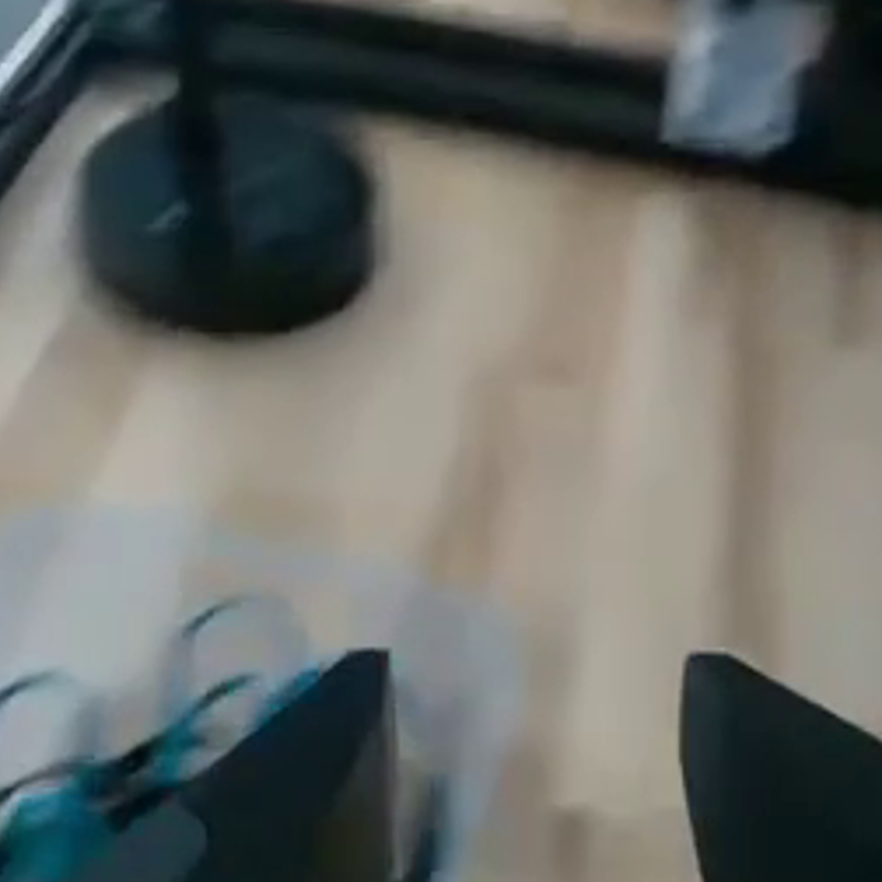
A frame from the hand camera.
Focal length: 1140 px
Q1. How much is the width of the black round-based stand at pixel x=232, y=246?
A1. 0.114 metres

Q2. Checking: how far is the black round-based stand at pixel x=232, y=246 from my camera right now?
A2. 0.442 metres

